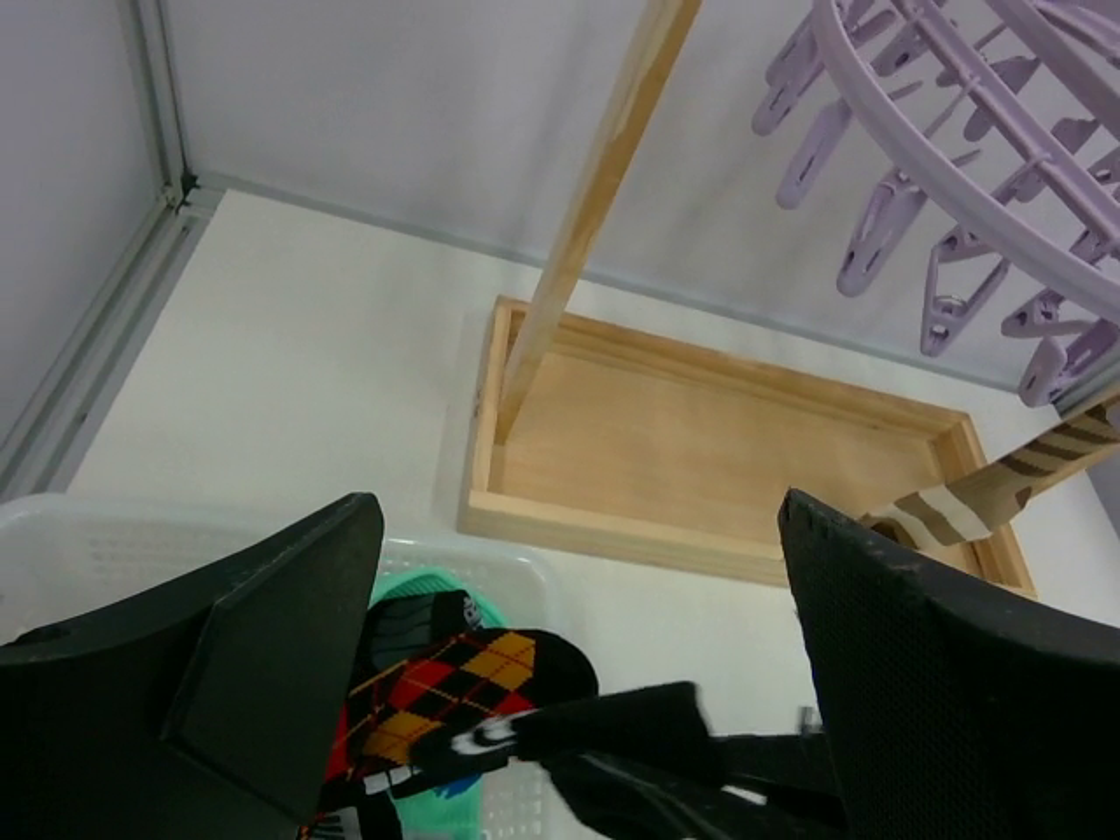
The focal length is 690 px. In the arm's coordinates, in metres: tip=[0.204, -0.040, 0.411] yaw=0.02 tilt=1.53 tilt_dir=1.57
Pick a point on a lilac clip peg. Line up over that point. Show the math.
Lilac clip peg: at (1056, 368)
Going straight down, the gripper lands at: (405, 772)
Gap right in the picture ≈ 0.287 m
Gap up in the picture ≈ 0.168 m
Picture right, in the arm's axes = (cos(yaw), sin(yaw)) = (cos(0.02), sin(0.02)) = (1.000, 0.020)
Picture up, in the arm's axes = (-sin(yaw), cos(yaw)) = (-0.020, 1.000)
Move = gap right · picture right + gap up · picture up = 0.287 · (1.000, 0.020) + 0.168 · (-0.020, 1.000) = (0.284, 0.174) m
Target = tip + move = (0.204, -0.040) + (0.284, 0.174) = (0.488, 0.134) m
Length of the move = √(0.284² + 0.174²) = 0.333 m
Already lined up (within 0.02 m)? 0.333 ≥ 0.02, so no
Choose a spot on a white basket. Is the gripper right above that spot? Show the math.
White basket: at (76, 555)
Going straight down, the gripper lands at: (405, 772)
Gap right in the picture ≈ -0.213 m
Gap up in the picture ≈ 0.108 m
Picture right, in the arm's axes = (cos(yaw), sin(yaw)) = (cos(0.02), sin(0.02)) = (1.000, 0.020)
Picture up, in the arm's axes = (-sin(yaw), cos(yaw)) = (-0.020, 1.000)
Move = gap right · picture right + gap up · picture up = -0.213 · (1.000, 0.020) + 0.108 · (-0.020, 1.000) = (-0.215, 0.104) m
Target = tip + move = (0.204, -0.040) + (-0.215, 0.104) = (-0.011, 0.064) m
Length of the move = √((-0.215)² + 0.104²) = 0.239 m
Lined up (within 0.02 m)? 0.239 ≥ 0.02, so no
